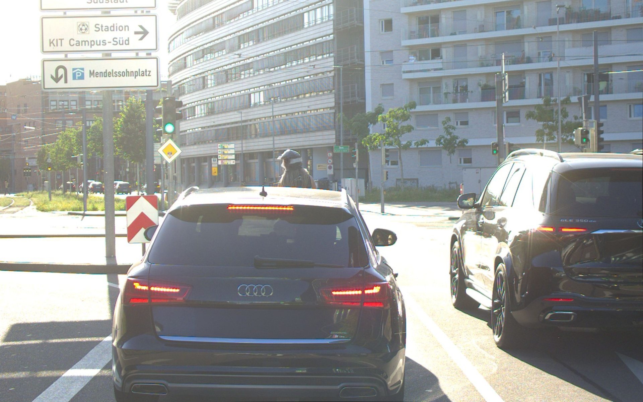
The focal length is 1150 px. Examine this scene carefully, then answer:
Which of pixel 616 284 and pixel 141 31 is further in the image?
pixel 141 31

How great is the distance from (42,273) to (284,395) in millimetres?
12721

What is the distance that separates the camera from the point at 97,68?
19299mm

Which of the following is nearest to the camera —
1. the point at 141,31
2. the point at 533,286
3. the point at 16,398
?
the point at 16,398

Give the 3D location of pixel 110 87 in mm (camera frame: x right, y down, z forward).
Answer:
(-3514, -1830, 19313)

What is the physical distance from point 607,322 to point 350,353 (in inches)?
133

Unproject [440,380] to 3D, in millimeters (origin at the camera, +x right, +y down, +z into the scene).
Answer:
(920, 1382, 8726)

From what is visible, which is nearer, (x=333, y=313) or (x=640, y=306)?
(x=333, y=313)

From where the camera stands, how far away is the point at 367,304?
261 inches

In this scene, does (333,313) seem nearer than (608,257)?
Yes

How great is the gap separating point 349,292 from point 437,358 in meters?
3.33

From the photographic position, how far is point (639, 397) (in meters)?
8.10

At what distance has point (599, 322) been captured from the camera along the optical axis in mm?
9187

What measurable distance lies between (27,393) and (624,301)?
4637mm

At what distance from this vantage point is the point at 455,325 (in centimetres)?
1181

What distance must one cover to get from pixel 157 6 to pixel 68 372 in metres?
11.3

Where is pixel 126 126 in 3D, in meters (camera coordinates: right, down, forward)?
(-12.34, -4.45, 73.52)

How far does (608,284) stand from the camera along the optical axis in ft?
30.2

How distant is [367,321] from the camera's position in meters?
6.63

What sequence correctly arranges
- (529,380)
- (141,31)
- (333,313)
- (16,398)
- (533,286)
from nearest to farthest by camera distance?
(333,313), (16,398), (529,380), (533,286), (141,31)

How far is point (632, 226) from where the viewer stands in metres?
9.14

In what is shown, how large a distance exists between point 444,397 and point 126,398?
230 centimetres

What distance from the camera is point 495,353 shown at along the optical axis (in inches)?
394
